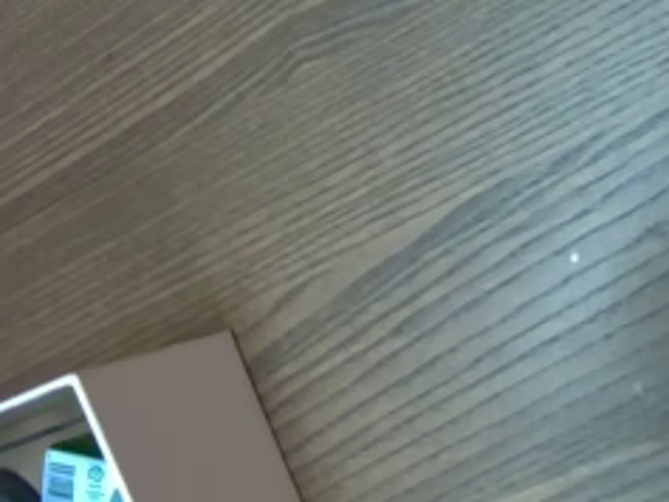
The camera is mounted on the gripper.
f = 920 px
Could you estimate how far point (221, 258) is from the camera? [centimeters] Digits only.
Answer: 42.2
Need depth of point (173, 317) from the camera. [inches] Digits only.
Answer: 17.1
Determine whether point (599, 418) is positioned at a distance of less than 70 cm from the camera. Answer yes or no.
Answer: yes
